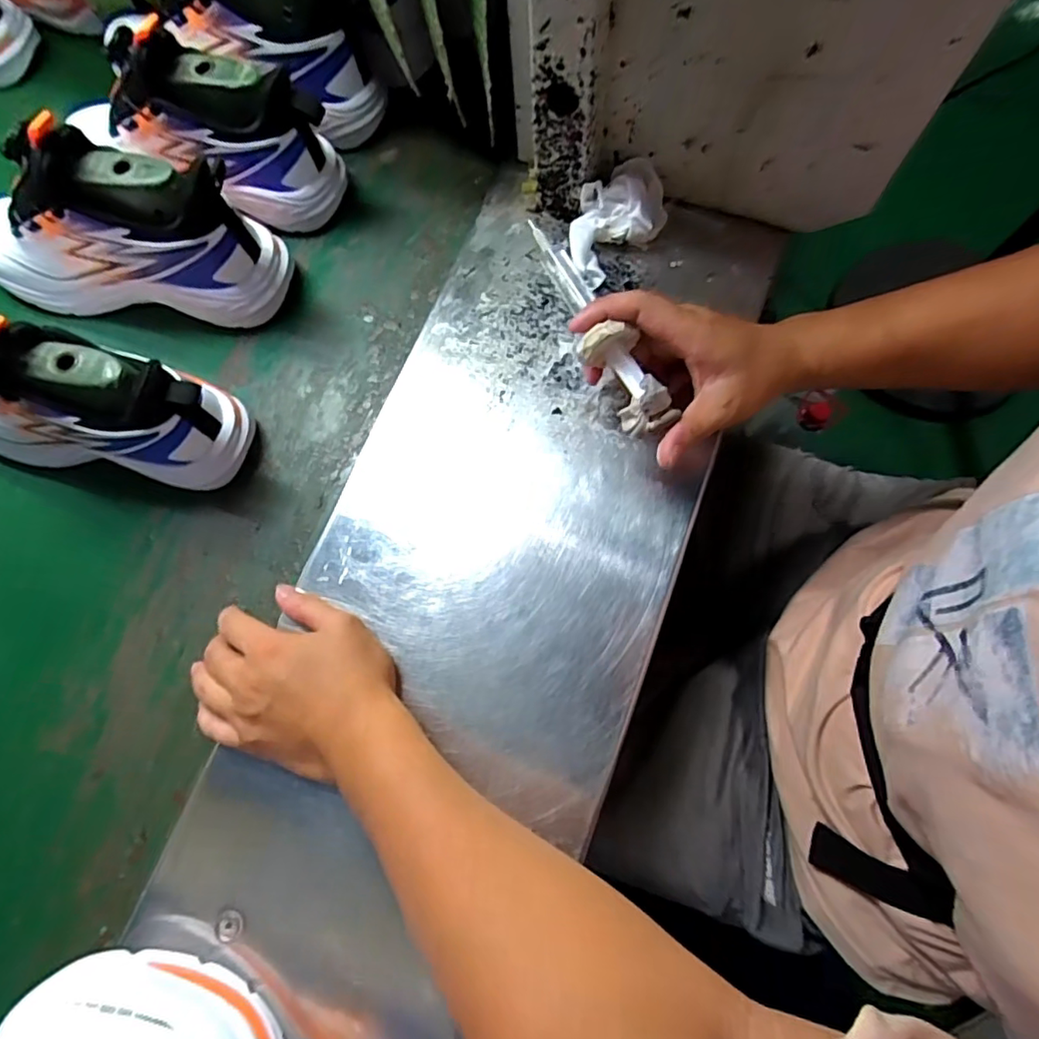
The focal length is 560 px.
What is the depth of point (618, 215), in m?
0.411
